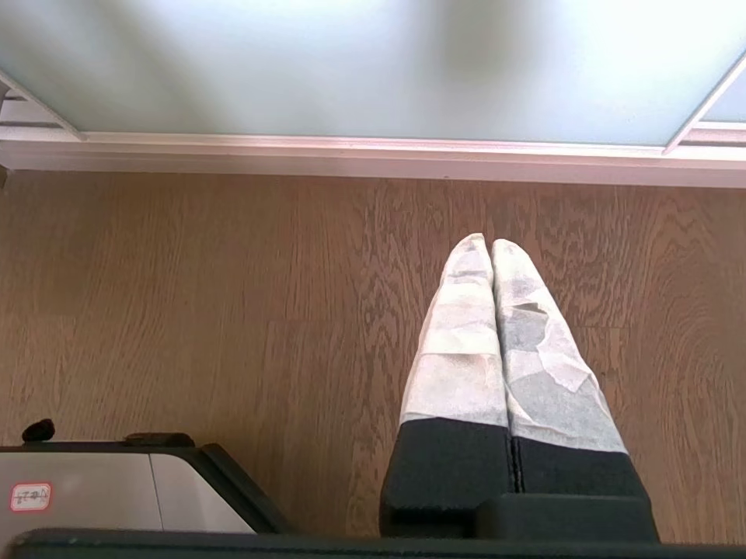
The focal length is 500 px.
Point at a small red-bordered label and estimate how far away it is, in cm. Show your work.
Pixel: (29, 494)
Edges: (10, 497), (50, 497)
Size in pixels = 50 - 10 = 40 px
Real size ~ 3.4 cm
Distance = focal length * real size / size in pixels = 500 * 3.4 / 40 = 42.5 cm
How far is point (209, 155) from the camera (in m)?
0.740
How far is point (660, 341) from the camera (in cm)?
72.9
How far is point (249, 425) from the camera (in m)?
0.689
